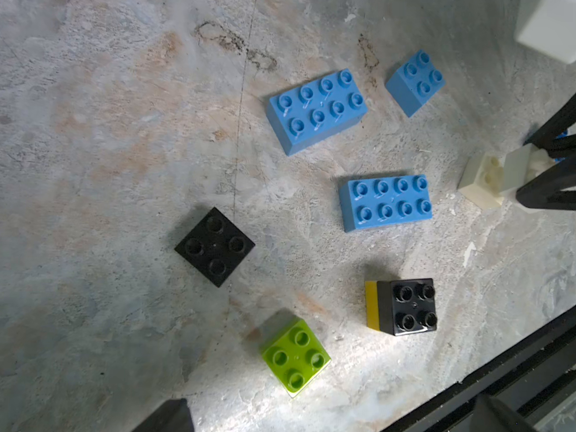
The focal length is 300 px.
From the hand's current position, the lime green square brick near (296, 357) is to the left.
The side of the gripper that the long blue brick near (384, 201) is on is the right.
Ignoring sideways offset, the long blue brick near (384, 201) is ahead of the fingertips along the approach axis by 137 millimeters.
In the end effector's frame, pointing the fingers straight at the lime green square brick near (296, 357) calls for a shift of 21 millimeters left and 49 millimeters down.
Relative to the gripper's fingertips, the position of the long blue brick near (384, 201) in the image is higher.
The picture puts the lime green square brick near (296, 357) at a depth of 178 millimeters.
